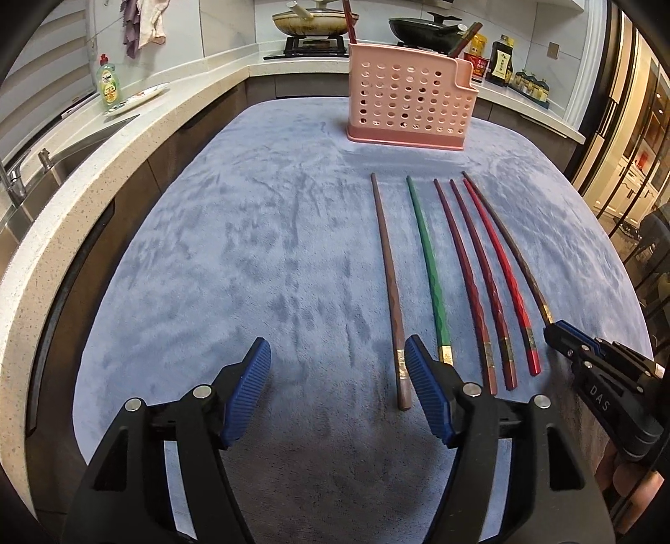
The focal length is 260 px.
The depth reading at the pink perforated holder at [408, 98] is 277 millimeters.
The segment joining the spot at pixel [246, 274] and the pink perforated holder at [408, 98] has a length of 298 millimeters.
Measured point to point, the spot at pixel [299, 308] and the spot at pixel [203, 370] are 81 millimeters apart.
